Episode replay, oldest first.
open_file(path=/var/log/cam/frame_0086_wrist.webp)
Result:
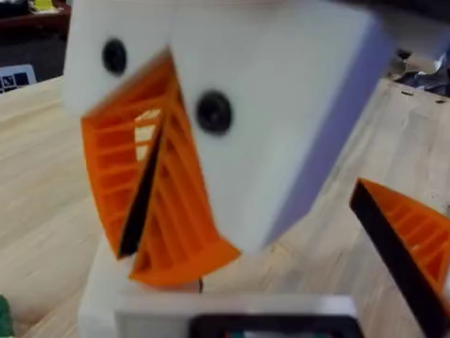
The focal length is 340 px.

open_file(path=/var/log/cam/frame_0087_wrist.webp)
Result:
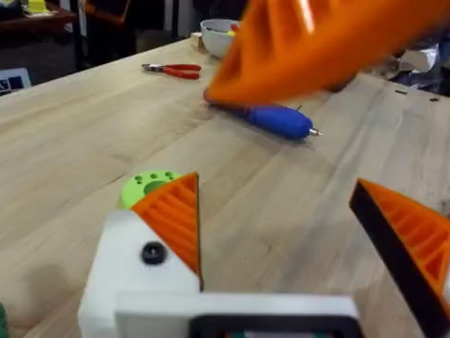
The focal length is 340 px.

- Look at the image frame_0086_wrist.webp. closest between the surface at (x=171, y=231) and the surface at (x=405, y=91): The surface at (x=171, y=231)
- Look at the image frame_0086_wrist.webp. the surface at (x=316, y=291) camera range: 345 mm
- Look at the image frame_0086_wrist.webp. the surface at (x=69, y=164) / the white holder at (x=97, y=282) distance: 368 mm
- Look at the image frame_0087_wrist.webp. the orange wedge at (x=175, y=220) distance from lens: 158 mm
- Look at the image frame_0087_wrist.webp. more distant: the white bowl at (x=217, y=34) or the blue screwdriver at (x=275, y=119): The white bowl
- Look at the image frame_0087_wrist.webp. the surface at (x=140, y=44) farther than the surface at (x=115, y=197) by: 2079 mm
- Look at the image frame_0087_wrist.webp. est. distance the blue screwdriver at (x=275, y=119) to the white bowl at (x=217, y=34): 354 mm
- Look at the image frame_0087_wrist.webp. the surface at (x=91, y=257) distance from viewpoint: 334 mm
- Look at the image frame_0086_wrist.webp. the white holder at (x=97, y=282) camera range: 118 mm
